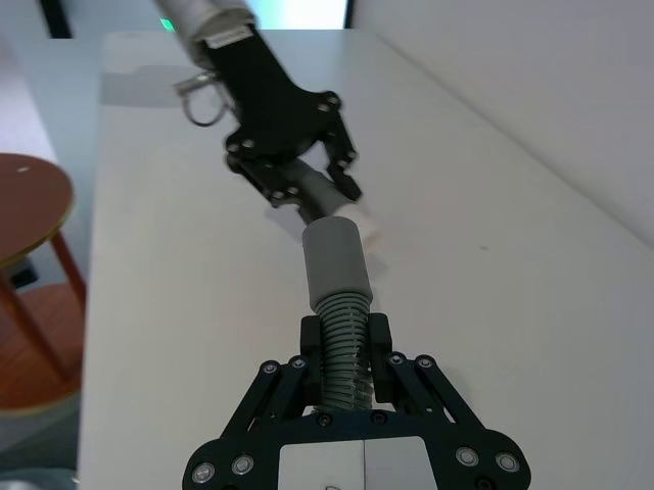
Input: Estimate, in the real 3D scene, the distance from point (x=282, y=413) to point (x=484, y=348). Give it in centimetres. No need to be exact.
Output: 20 centimetres
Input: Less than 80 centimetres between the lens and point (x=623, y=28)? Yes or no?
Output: yes
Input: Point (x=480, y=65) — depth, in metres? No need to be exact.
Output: 0.55 metres
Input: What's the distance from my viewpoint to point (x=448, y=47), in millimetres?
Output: 599 millimetres
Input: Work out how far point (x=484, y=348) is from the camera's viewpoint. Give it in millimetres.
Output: 284 millimetres
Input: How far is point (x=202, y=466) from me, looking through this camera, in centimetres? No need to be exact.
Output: 10 centimetres
